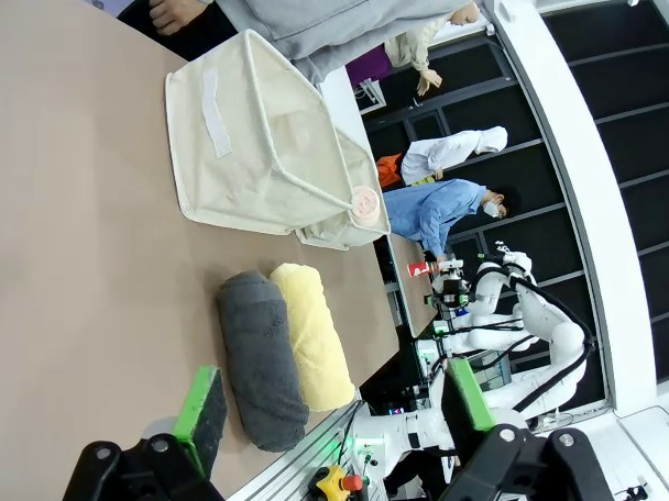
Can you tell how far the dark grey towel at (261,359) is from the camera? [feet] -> 1.4 ft.
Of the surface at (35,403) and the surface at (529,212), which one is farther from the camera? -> The surface at (529,212).
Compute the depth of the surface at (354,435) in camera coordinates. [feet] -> 3.3 ft.
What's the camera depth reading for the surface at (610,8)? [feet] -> 10.4 ft.
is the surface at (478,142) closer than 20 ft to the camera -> Yes.
